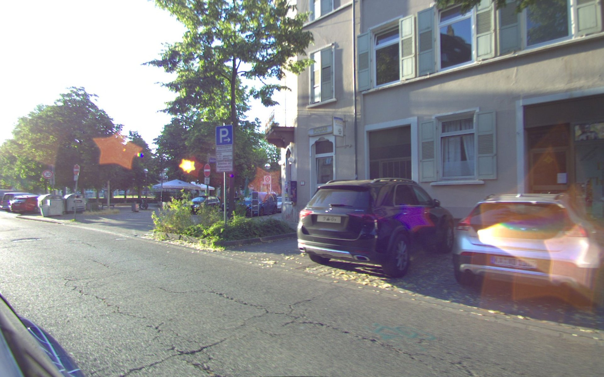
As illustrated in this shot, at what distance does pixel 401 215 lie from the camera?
18.7ft

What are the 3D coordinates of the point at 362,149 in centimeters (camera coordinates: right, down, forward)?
(275, -154, 1320)

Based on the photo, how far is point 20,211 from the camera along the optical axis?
86.6 feet

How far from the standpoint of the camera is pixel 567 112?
29.4 feet

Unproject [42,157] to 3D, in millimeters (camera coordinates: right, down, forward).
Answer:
(-21488, -2434, 26526)

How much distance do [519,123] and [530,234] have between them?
23.5 feet

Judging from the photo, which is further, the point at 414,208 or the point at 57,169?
the point at 57,169

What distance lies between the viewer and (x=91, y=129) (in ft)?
73.8

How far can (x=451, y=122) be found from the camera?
451 inches

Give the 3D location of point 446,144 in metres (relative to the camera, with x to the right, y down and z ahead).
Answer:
(5.49, -1.56, 11.55)

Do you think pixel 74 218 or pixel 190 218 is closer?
pixel 190 218

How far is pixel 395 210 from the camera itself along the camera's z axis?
18.5ft

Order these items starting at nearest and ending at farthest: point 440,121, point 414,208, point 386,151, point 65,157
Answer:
1. point 414,208
2. point 440,121
3. point 386,151
4. point 65,157

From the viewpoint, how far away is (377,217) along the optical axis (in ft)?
17.1

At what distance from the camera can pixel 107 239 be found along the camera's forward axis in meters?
11.1

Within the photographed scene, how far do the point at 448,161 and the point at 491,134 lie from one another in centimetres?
169

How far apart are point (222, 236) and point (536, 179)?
1006 centimetres

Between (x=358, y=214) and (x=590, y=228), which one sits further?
(x=358, y=214)

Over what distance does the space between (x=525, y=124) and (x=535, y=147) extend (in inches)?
41.6

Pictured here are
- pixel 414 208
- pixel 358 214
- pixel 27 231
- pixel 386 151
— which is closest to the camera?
pixel 358 214

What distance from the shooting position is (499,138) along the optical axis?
1000 centimetres

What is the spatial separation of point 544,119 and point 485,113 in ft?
5.04

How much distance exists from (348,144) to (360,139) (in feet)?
2.21
